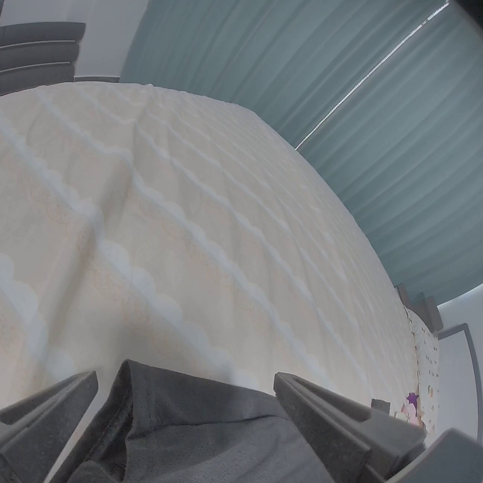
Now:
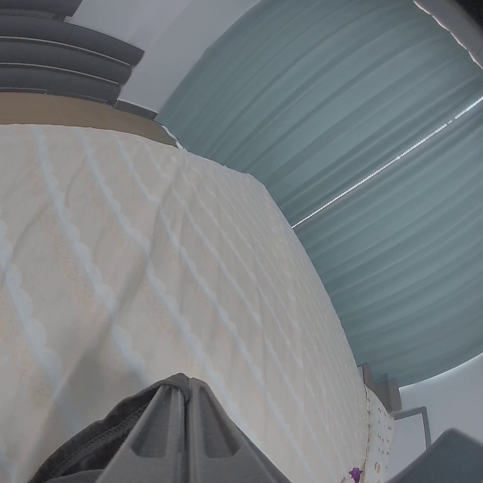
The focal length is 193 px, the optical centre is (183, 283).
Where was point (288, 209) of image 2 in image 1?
[285, 132]
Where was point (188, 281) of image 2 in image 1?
[189, 187]
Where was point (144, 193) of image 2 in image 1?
[115, 119]
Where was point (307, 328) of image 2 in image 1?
[339, 241]
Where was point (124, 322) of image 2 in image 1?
[115, 234]
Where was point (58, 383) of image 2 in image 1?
[35, 323]
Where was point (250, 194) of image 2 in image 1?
[239, 117]
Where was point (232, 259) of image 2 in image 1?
[236, 168]
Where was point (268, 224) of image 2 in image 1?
[268, 143]
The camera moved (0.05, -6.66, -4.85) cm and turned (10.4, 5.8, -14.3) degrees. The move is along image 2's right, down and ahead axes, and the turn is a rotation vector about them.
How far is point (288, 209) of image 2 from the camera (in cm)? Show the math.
In image 1: (285, 132)
Lens distortion: too large to triangulate
Estimated depth ≈ 122.2 cm
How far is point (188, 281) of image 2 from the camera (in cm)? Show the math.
In image 1: (189, 187)
Lens distortion: too large to triangulate
Estimated depth ≈ 27.5 cm
